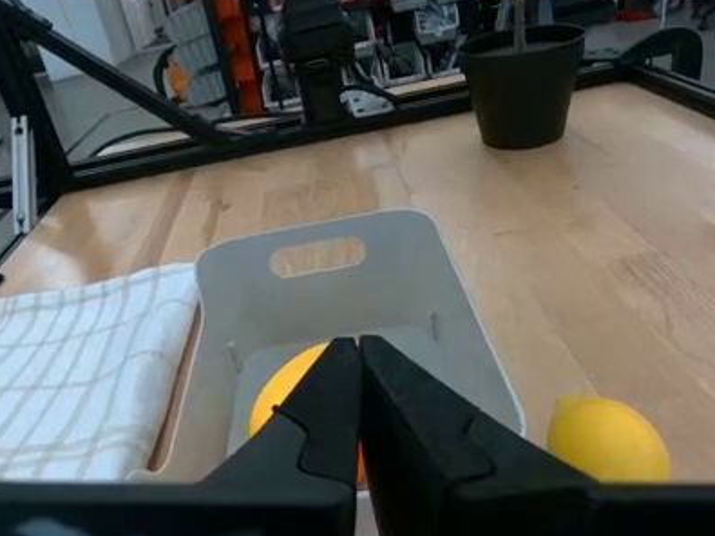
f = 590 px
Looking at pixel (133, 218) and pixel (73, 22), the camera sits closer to pixel (133, 218).
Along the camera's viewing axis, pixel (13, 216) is 0.656 meters out.
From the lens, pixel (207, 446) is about 0.275 meters away.
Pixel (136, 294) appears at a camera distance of 0.439 meters.
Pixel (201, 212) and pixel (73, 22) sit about 5.303 meters from each other.
